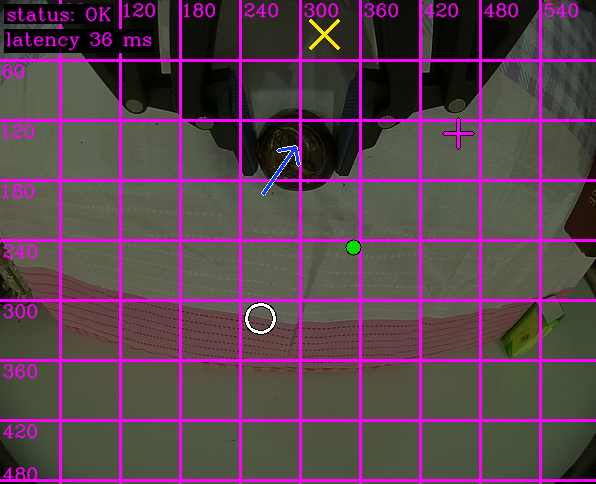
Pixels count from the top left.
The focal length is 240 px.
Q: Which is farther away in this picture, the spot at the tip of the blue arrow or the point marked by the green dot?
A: In terms of distance to the camera, between the spot at the tip of the blue arrow and the point marked by the green dot the larger belongs to the point marked by the green dot.
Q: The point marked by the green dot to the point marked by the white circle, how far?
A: The distance from the point marked by the green dot to the point marked by the white circle is 12.0 cm.
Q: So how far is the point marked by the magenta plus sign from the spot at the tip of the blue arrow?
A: Going straight from the point marked by the magenta plus sign to the spot at the tip of the blue arrow covers 9.7 cm.
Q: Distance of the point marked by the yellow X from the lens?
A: From the lens, the point marked by the yellow X is about 7.7 cm away.
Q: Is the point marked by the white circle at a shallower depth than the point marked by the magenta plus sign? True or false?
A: false
